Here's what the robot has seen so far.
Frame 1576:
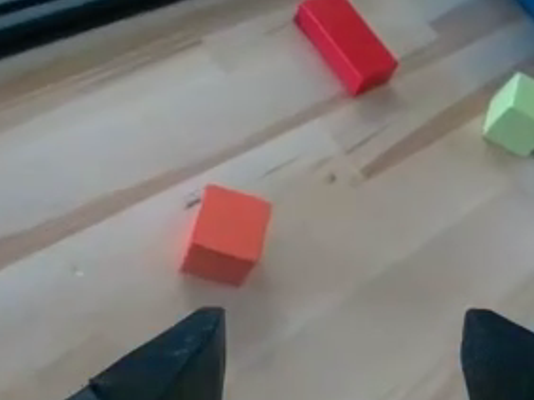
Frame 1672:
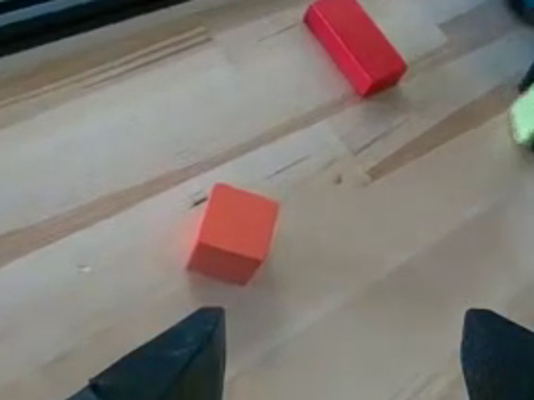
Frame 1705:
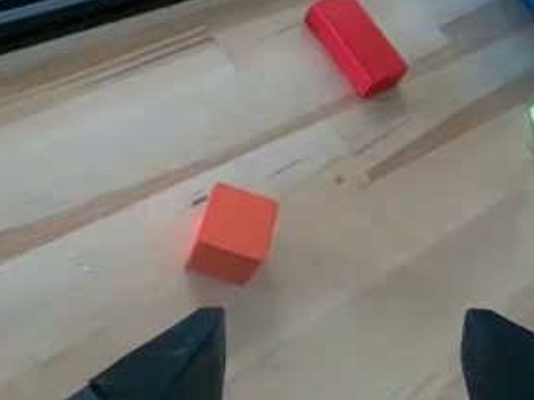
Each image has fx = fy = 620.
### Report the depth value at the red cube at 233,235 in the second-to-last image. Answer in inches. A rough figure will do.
10

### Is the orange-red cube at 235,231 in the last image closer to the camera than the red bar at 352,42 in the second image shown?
yes

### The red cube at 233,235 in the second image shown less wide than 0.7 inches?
no

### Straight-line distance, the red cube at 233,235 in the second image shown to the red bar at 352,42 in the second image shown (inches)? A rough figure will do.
6

